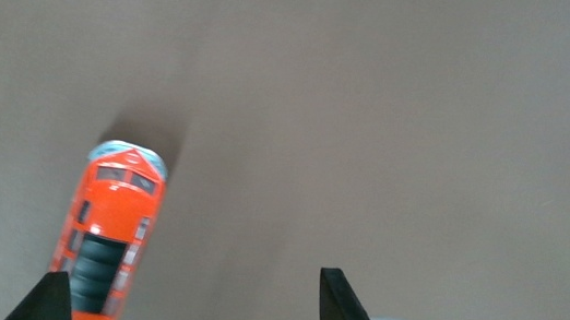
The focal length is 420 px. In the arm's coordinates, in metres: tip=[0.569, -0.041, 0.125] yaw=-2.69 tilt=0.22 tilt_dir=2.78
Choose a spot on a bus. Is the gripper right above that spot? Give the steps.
Bus: at (113, 244)
Where the gripper would land: (179, 163)
Offset right in the picture ≈ -0.042 m
Offset up in the picture ≈ -0.026 m
Picture right, in the arm's axes = (cos(yaw), sin(yaw)) = (cos(-2.69), sin(-2.69)) = (-0.900, -0.436)
Picture up, in the arm's axes = (-sin(yaw), cos(yaw)) = (0.436, -0.900)
Move = offset right × picture right + offset up × picture up = -0.042 × (-0.900, -0.436) + (-0.026) × (0.436, -0.900) = (0.026, 0.042) m
New position = tip + move = (0.569, -0.041) + (0.026, 0.042) = (0.595, 0.001) m
Length of the move = √(0.026² + 0.042²) = 0.049 m
Lined up (within 0.02 m)? 0.049 ≥ 0.02, so no
